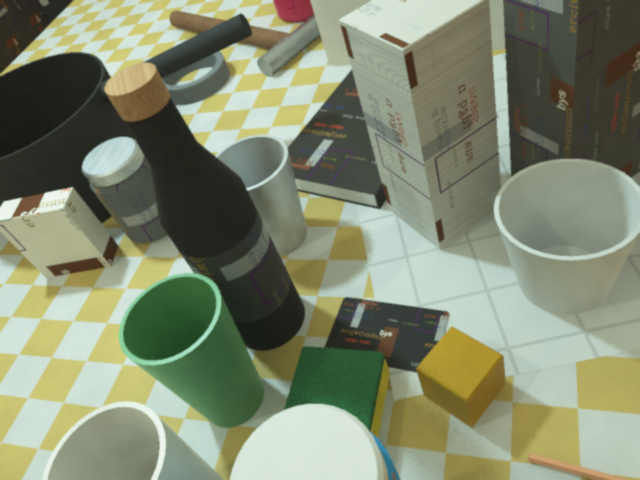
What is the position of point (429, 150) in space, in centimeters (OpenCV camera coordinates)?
(7.6, -6.2, 40.3)

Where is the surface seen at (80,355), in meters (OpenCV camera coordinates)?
(-0.209, 0.101, 0.505)

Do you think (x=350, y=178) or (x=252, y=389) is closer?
(x=252, y=389)

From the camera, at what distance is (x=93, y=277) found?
570mm

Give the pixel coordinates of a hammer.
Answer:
[260,38]

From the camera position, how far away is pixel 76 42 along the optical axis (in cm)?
99.3

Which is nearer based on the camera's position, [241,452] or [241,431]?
[241,452]

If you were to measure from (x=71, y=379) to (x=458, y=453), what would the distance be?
0.323 meters

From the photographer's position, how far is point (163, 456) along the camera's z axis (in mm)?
287

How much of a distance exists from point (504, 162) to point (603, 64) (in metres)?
0.160

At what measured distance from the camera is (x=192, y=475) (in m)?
0.311

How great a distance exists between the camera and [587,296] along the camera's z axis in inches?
15.07

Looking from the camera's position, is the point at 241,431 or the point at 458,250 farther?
the point at 458,250

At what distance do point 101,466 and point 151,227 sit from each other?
10.66 inches

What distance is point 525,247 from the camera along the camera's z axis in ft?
1.176

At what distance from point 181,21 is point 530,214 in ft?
2.186

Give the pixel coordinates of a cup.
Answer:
(568, 226)

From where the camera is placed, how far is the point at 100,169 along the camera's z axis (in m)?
0.519

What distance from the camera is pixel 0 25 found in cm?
271.4
